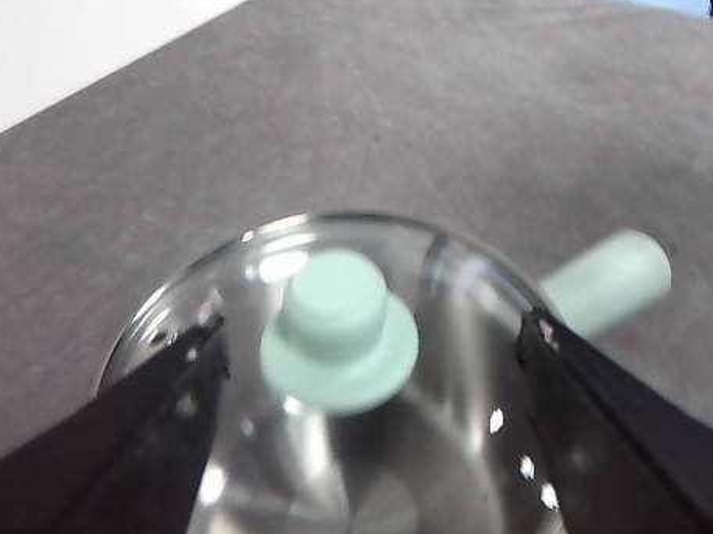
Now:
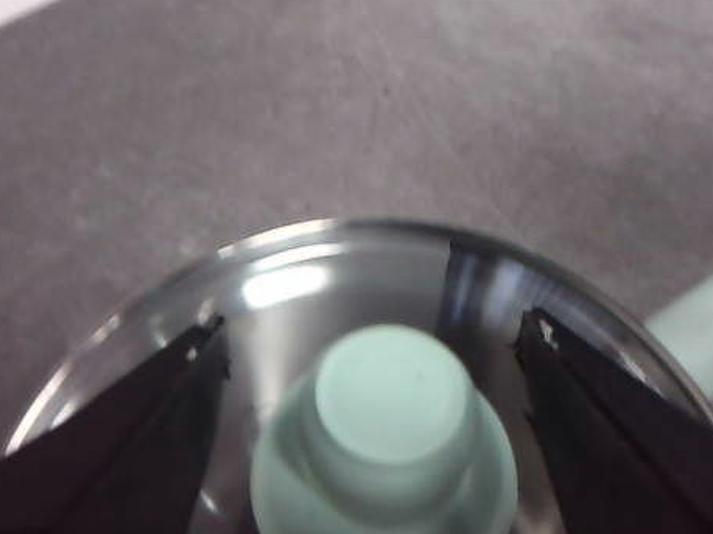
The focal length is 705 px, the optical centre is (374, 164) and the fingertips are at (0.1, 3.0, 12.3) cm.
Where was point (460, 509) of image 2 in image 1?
[381, 358]
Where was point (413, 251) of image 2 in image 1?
[374, 236]
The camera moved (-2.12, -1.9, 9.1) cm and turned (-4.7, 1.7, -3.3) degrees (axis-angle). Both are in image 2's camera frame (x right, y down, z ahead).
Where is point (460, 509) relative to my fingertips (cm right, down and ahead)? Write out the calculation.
In image 1: (381, 358)
Lens distortion: small
With the camera's turn undone = (381, 358) rotated by (4.7, -1.7, 3.3) degrees = (351, 297)
Parallax in y = 297 - 509 = -212 px
Pixels from centre = 297 - 164 = 133 px
Depth = (focal length * move down - pixels from centre * move ahead) / parallax = (705 * (-1.9) - 133 * 9.1) / (-212) = (-1339.5 - 1210.3) / (-212) = -2549.8 / (-212) = 12.0 cm
Right of the camera = (x - centre x) * depth / focal length = (460 - 374) * 12.0 / 705 = 1.5 cm
Down from the camera = (y - centre y) * depth / focal length = (509 - 164) * 12.0 / 705 = 5.9 cm
From the fingertips = (right, down, depth) - fingertips = (1.5, 5.9, 12.0) - (0.1, 3.0, 12.3) = (1.4, 2.9, -0.3) cm
Between the fingers? no
